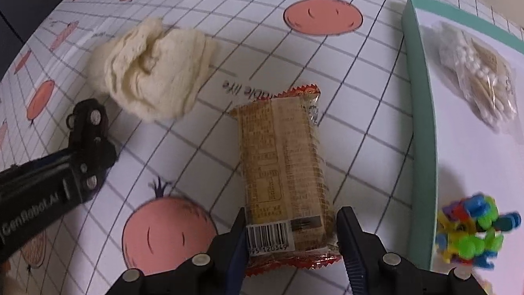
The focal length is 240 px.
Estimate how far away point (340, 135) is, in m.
0.144
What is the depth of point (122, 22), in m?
0.209
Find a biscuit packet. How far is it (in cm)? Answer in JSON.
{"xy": [289, 209], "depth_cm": 10.1}
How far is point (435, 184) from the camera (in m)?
0.099
